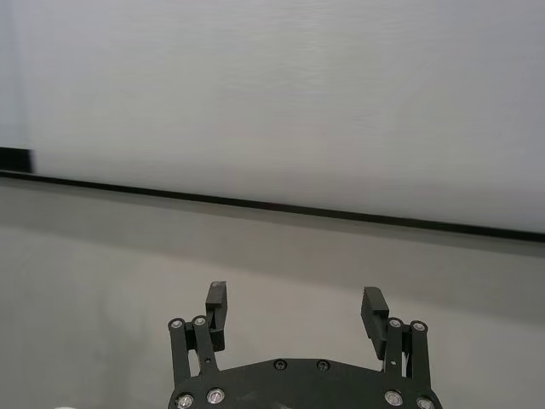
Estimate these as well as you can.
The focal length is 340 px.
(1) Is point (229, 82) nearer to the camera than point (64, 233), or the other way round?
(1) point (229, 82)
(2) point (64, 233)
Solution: (1)
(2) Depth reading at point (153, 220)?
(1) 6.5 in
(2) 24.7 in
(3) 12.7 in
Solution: (2)
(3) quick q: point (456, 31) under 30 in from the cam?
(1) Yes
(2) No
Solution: (1)
